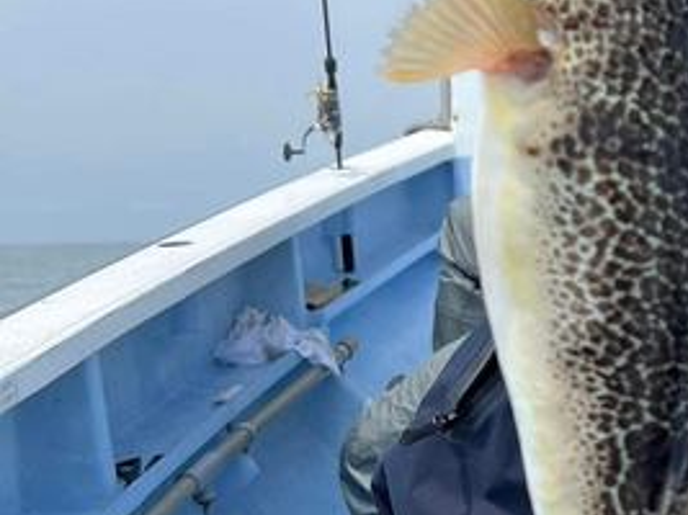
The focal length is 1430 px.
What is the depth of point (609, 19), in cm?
55.6
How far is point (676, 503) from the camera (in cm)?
58.3
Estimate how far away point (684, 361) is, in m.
0.568
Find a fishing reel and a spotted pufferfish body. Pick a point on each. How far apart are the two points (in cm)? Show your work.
Fishing reel: pixel (323, 117), depth ≈ 191.4 cm
Spotted pufferfish body: pixel (614, 271), depth ≈ 56.0 cm
Difference across the image ≈ 29.8 cm
Depth difference = 191.4 - 56.0 = 135.4 cm
Total distance = √(difference across the image² + depth difference²) = √(29.8² + 135.4²) = 138.6 cm
